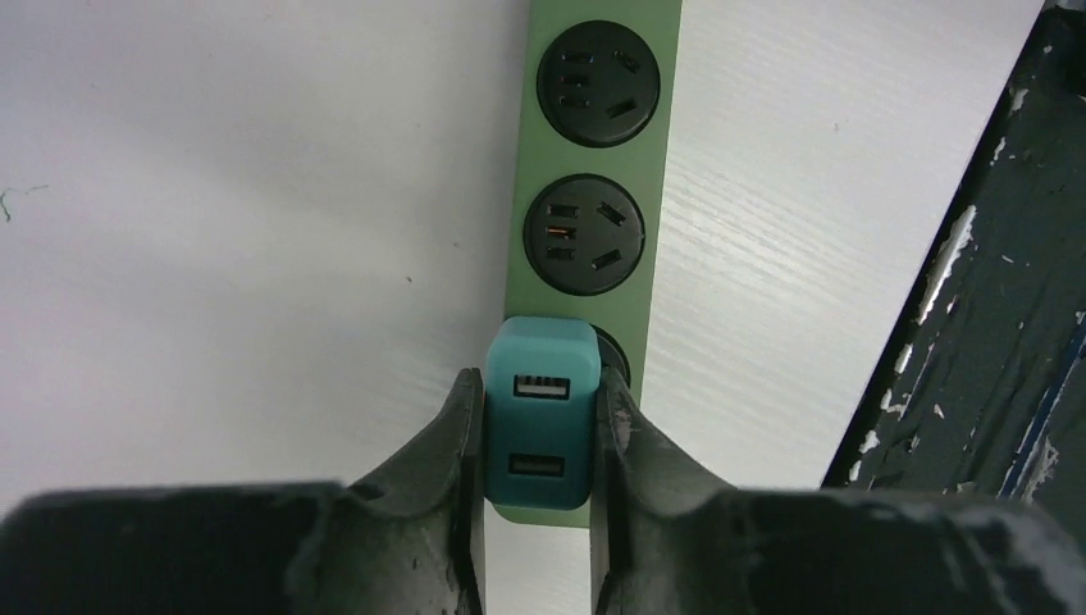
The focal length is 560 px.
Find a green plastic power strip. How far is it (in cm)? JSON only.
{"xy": [556, 159], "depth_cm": 16.7}
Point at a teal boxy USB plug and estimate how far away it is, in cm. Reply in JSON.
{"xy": [541, 374], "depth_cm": 12.3}
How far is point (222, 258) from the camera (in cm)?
19.1
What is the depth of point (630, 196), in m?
0.17
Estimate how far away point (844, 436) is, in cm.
20.9
